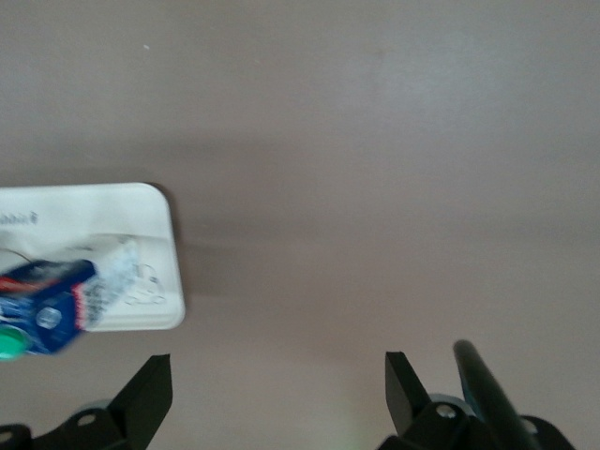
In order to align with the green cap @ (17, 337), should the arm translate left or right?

Left, as far as I can tell.

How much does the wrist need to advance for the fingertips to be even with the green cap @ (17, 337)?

Looks like 0.149 m.

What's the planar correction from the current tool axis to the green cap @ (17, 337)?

Go 0.238 m left and 0.056 m down.

